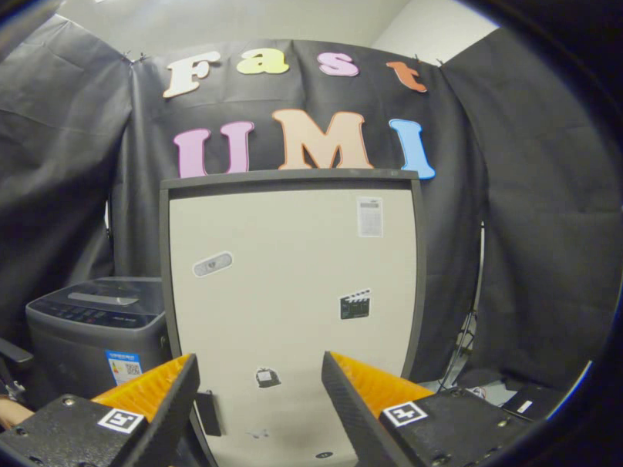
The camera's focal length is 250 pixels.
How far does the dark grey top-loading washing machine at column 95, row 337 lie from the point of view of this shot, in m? It's roughly 0.243 metres from the lens.
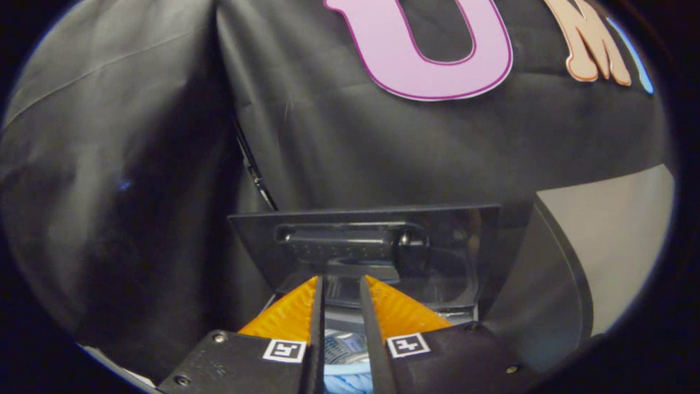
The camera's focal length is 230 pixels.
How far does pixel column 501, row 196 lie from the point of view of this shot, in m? It's roughly 0.376 metres from the lens.
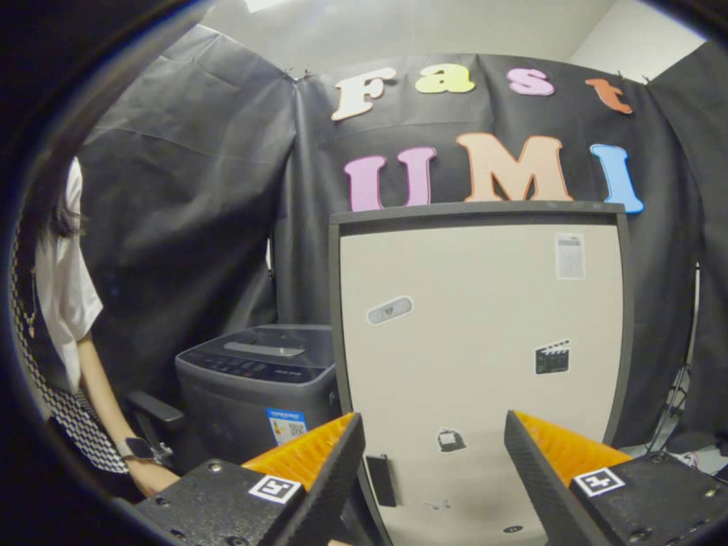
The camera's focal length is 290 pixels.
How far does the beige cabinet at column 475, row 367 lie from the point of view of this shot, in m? It's roughly 0.270 metres from the lens.
